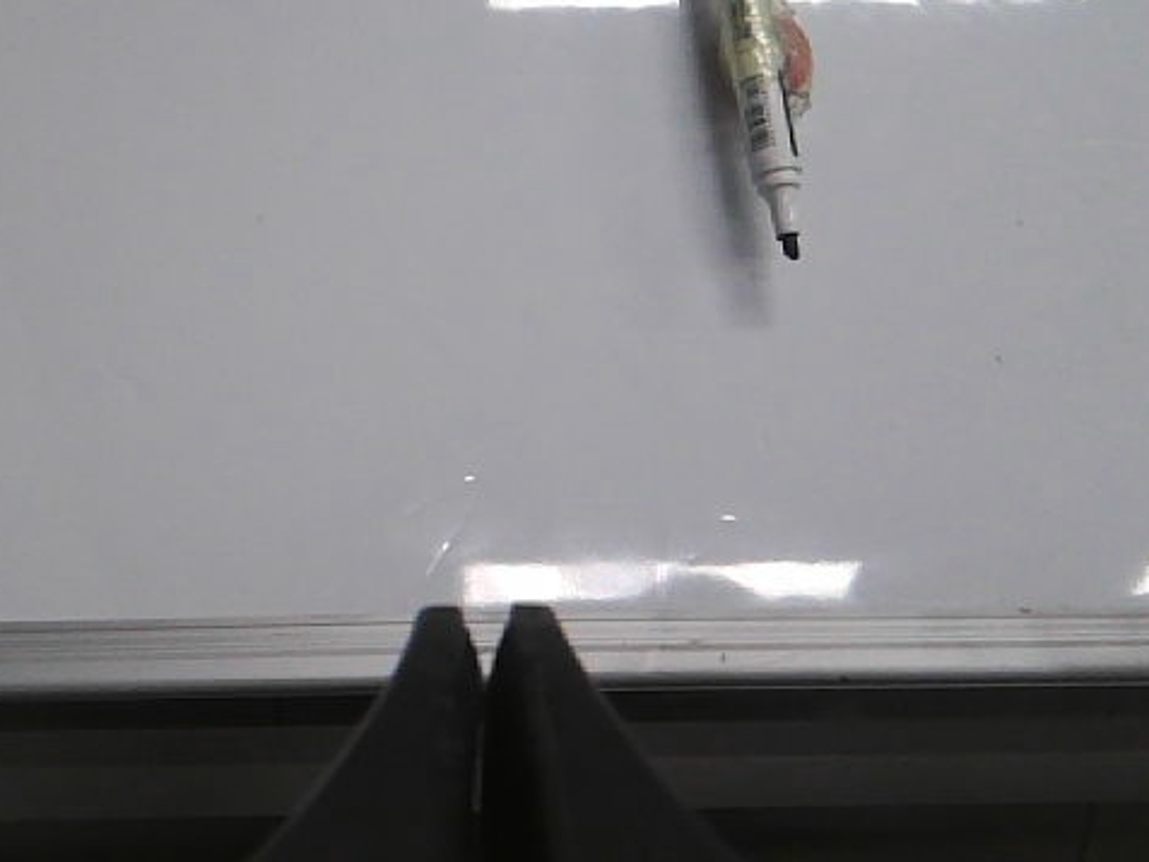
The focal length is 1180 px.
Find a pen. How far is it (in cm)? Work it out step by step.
Pixel: (750, 6)
Opposite edges: (722, 58), (784, 48)
Apparent size = √((784 - 722)² + (58 - 48)²) = 63 px
True size ≈ 1.8 cm
Distance = focal length · true size / apparent size = 1180 · 1.8 / 63 = 33.7 cm
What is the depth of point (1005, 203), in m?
0.377
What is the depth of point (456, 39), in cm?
38.2
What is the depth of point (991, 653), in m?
0.337
